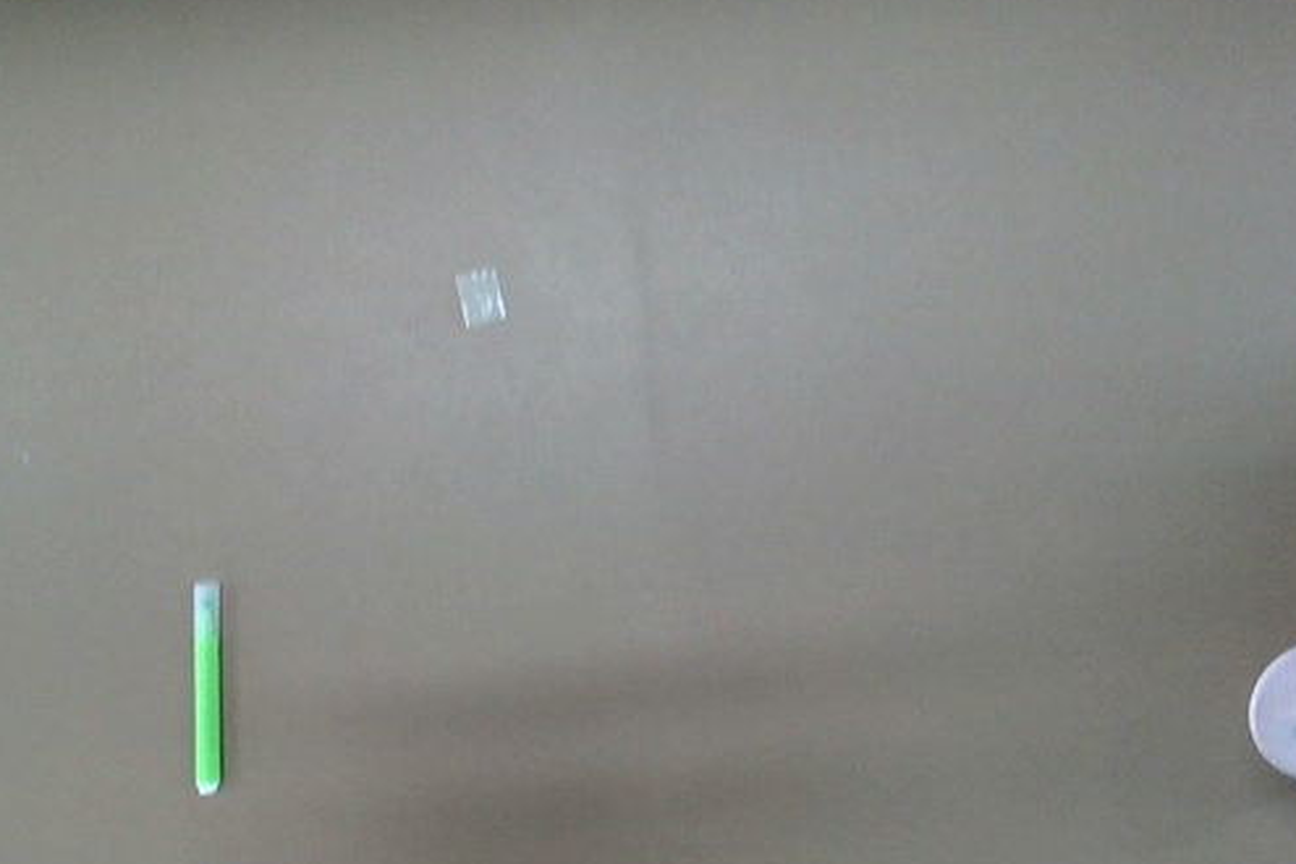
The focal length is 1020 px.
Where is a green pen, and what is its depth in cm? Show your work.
Position in the image: (210, 687)
Endpoints: (208, 579), (208, 794)
Span in the image = 794 - 579 = 215 px
Actual span ≈ 13.7 cm
Depth = focal length × actual span / span in the image = 1020 × 13.7 / 215 = 65.0 cm
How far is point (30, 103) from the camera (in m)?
0.616
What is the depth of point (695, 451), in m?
0.594
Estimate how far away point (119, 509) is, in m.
0.634
